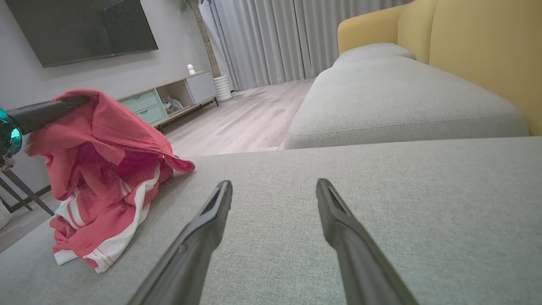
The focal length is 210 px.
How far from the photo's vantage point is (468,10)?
71.0cm

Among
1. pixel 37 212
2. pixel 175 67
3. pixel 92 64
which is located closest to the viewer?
pixel 37 212

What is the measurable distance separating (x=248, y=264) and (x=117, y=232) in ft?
0.596

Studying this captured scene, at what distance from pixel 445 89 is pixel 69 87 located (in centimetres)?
262.8

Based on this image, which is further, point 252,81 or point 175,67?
point 252,81

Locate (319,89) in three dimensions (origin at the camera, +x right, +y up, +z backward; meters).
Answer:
(0.199, 0.333, -0.862)

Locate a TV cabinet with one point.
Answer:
(169, 102)

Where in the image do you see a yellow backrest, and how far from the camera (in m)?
(478,54), 0.658 m

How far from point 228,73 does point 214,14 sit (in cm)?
93.9

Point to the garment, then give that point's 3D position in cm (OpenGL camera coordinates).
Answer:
[105, 169], at (-24.8, 0.0, -30.5)

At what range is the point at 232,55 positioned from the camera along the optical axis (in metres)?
3.750

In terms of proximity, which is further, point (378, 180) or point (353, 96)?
point (353, 96)

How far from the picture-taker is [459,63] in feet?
2.635

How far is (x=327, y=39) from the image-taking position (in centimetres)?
315.1

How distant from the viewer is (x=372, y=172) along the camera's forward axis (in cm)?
26.6

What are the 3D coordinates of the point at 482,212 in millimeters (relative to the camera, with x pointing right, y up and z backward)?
(187, -39, -177)

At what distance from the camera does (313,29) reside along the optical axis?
3.150 meters

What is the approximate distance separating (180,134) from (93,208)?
6.853 feet

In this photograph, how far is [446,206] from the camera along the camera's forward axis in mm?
193

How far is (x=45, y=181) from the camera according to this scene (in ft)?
5.332
